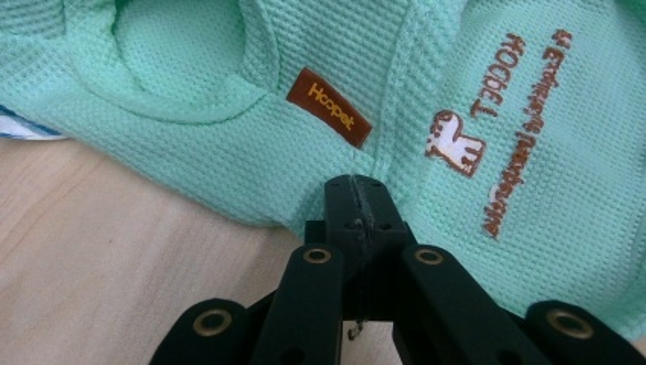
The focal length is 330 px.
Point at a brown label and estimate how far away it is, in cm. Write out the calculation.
Location: (313, 95)
Opposite edges: (295, 82), (368, 133)
Apparent span = √((368 − 295)² + (133 − 82)²) = 89 px
Actual span ≈ 2.6 cm
Depth = focal length × actual span ÷ apparent span = 330 × 2.6 ÷ 89 = 9.6 cm
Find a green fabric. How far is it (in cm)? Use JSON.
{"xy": [157, 78], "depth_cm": 10.0}
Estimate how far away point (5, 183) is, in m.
0.112
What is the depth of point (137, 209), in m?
0.112
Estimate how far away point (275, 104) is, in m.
0.099
